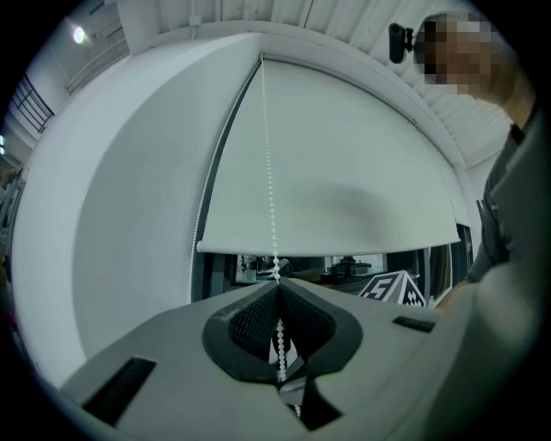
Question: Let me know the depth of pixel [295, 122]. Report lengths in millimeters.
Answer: Approx. 361 millimeters.

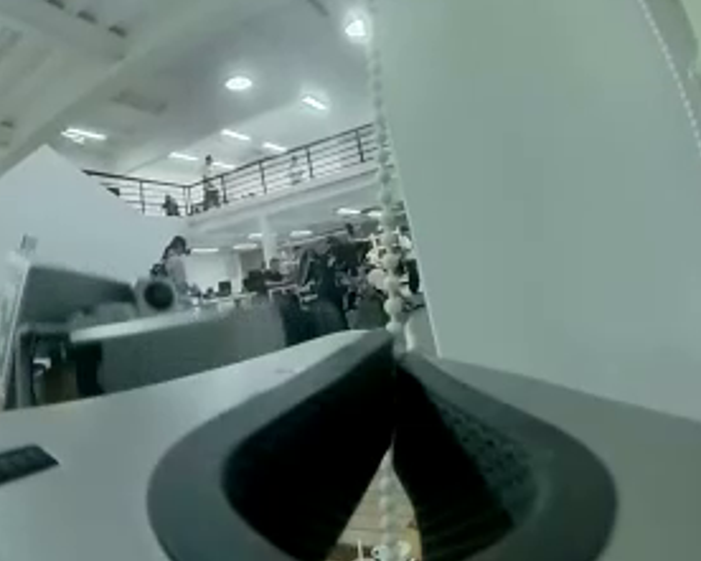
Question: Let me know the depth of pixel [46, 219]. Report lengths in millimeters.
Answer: Approx. 3689 millimeters.

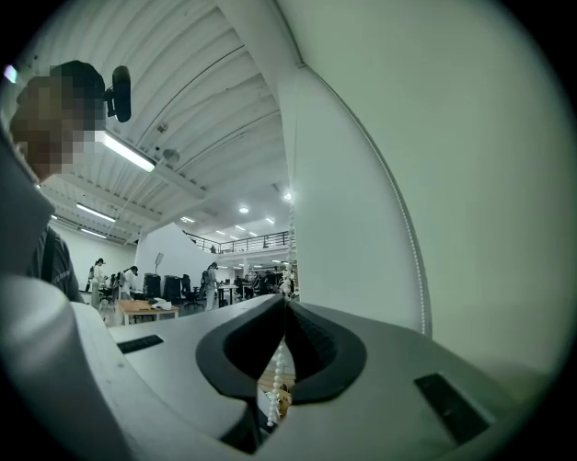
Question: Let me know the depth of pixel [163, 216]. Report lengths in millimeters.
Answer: Approx. 2500 millimeters.

